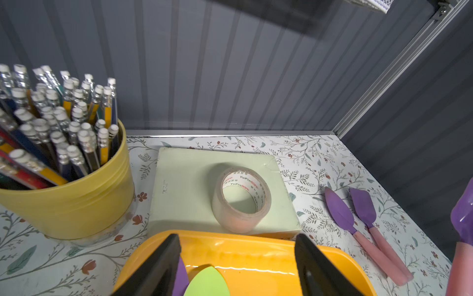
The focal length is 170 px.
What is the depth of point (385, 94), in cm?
59.6
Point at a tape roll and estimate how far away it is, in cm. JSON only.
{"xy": [239, 221], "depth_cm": 25.2}
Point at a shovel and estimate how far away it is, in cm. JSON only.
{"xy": [365, 210], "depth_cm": 44.5}
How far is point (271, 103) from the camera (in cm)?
51.5
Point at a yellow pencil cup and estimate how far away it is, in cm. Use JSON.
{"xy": [81, 211], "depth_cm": 17.1}
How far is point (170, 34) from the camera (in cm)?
31.0
